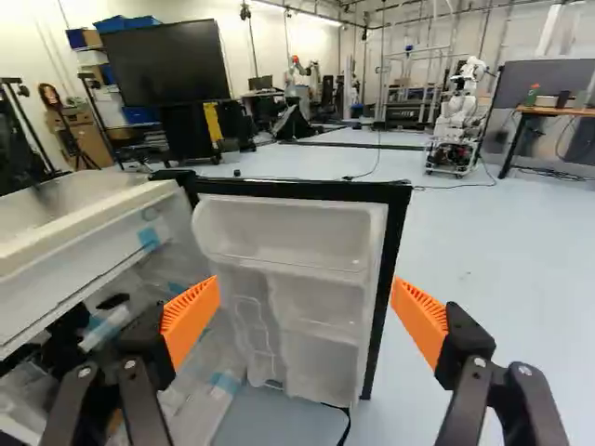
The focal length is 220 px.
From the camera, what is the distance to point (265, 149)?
15.096 ft

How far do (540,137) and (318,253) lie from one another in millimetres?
3651

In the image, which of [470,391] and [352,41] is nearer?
[470,391]

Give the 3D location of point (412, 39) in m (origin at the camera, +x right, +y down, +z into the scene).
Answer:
(3.054, -5.600, 6.284)

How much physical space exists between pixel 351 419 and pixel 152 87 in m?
4.660

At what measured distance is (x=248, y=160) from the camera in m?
3.924

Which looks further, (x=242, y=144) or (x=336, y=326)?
(x=242, y=144)

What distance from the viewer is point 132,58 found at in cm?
314.4

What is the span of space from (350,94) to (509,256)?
8187mm

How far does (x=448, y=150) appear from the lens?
260.2 centimetres

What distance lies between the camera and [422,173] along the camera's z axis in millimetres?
2871

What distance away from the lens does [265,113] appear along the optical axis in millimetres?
5851

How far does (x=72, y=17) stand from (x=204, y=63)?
270.4 cm

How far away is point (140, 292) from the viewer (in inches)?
30.07

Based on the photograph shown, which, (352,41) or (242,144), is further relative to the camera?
(352,41)

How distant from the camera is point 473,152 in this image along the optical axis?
8.174 ft

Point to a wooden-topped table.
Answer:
(558, 111)

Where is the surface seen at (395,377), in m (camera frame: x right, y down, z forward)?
(0.347, 0.567, 0.862)
